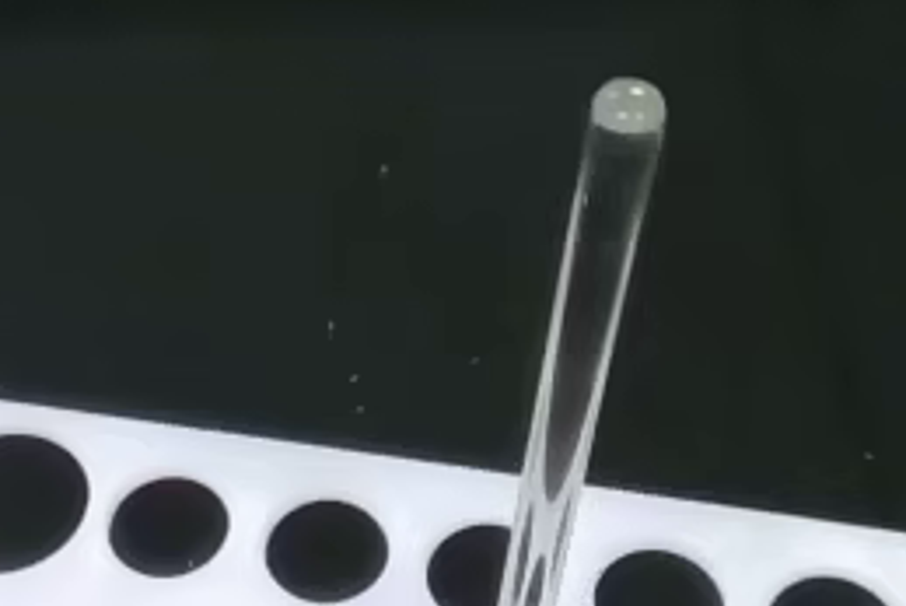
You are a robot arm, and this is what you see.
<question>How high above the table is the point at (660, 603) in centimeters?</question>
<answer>7.8 cm</answer>
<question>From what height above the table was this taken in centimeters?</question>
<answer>41.4 cm</answer>
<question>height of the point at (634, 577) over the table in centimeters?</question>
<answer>8.1 cm</answer>
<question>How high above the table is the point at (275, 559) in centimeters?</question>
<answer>8.0 cm</answer>
